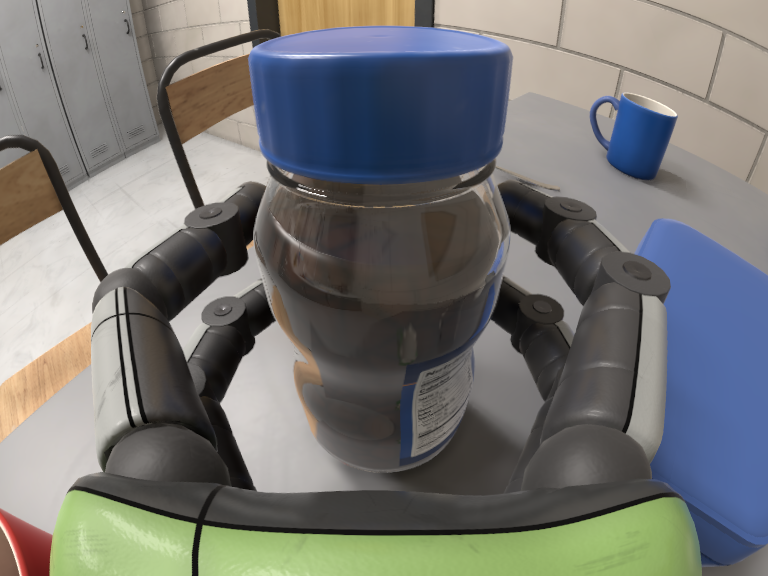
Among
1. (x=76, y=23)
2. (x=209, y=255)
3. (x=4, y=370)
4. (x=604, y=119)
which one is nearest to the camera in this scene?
(x=209, y=255)

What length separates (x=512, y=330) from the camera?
0.130m

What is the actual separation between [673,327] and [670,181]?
40.7 centimetres

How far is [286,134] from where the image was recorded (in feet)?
0.247

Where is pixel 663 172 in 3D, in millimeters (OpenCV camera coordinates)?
(399, -165, 445)

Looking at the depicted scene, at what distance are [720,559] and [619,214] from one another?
34.3cm

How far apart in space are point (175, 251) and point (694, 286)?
24.4 cm

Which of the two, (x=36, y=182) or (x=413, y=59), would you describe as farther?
(x=36, y=182)

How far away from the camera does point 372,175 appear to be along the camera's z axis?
2.96 inches

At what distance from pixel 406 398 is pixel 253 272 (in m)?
0.206

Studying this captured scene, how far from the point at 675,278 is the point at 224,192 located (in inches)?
76.59

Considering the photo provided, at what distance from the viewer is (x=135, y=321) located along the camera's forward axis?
0.203 ft

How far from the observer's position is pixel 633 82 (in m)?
0.803

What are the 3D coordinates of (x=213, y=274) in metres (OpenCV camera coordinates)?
(-0.045, -0.004, 0.096)

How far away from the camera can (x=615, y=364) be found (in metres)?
0.053

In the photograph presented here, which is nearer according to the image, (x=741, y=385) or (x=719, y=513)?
(x=719, y=513)

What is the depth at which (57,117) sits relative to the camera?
1.693m

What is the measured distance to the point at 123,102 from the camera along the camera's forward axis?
2030mm

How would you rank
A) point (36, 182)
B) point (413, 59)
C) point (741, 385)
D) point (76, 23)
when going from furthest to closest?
point (76, 23) → point (36, 182) → point (741, 385) → point (413, 59)

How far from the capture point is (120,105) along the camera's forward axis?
202.3 centimetres

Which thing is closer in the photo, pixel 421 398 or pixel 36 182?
pixel 421 398

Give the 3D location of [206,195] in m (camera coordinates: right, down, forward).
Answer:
(-0.890, -0.464, 1.795)

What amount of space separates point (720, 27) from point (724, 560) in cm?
111.1
